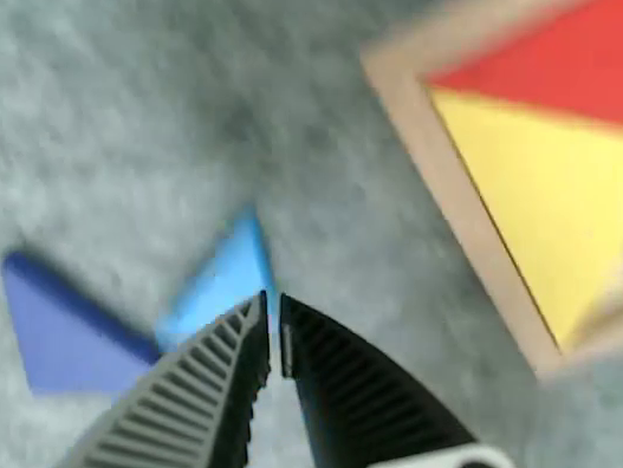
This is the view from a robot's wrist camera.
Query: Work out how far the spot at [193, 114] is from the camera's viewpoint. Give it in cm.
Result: That's 13.5 centimetres.
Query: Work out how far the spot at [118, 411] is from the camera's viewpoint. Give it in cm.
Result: That's 8.8 centimetres.
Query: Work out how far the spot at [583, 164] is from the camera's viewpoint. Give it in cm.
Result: That's 11.7 centimetres.
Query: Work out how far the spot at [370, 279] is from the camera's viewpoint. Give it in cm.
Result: That's 16.4 centimetres.
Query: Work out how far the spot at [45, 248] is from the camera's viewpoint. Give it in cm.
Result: That's 15.4 centimetres.
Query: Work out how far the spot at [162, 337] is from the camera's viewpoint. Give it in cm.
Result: That's 17.1 centimetres.
